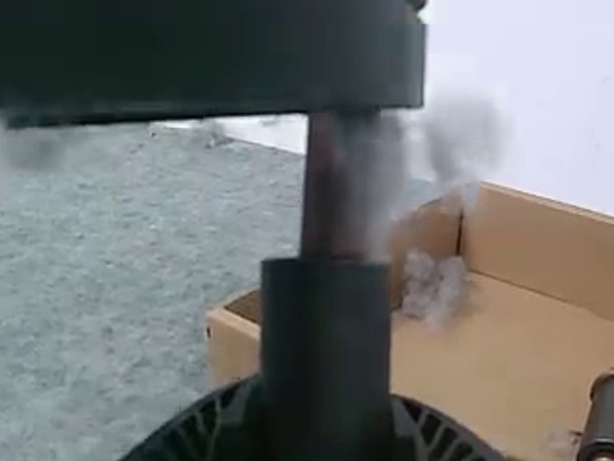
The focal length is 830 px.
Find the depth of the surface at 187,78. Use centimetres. 7.3 cm
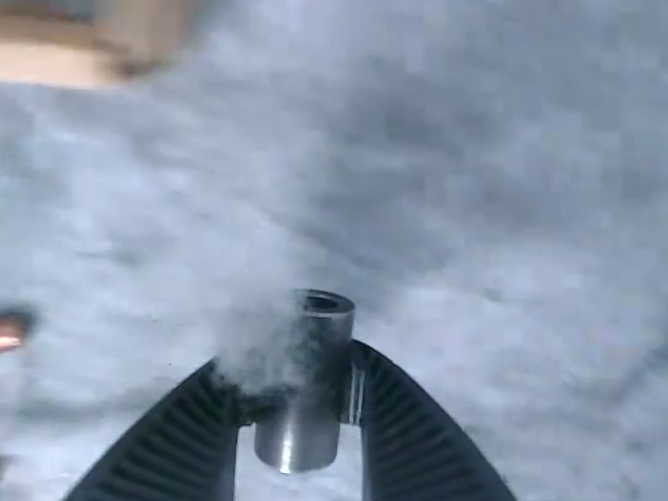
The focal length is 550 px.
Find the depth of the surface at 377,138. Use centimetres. 12.6 cm
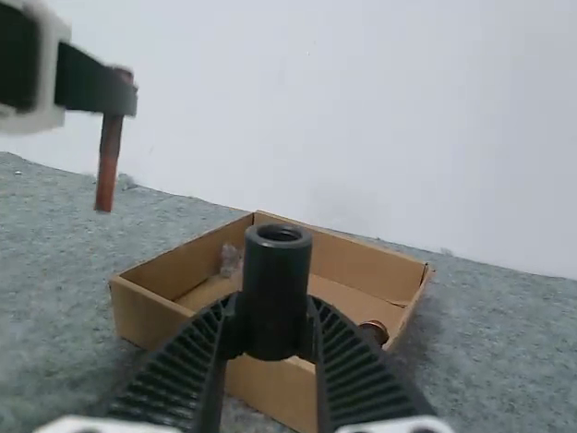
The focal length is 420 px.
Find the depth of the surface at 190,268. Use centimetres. 30.6 cm
